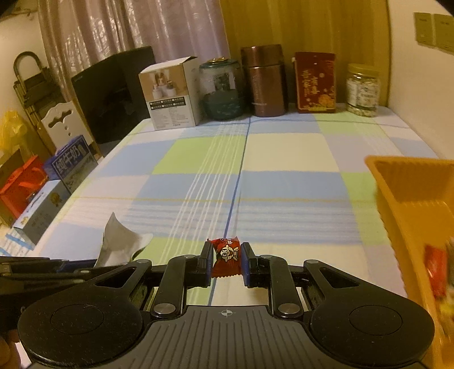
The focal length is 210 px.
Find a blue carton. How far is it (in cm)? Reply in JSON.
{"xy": [74, 165], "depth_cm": 74.2}
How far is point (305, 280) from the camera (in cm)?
8.1
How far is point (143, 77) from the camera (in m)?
0.467
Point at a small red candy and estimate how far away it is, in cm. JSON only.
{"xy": [226, 260], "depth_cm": 12.9}
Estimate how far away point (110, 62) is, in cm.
59.9
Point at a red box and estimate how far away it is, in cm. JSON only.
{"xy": [315, 82], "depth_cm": 44.4}
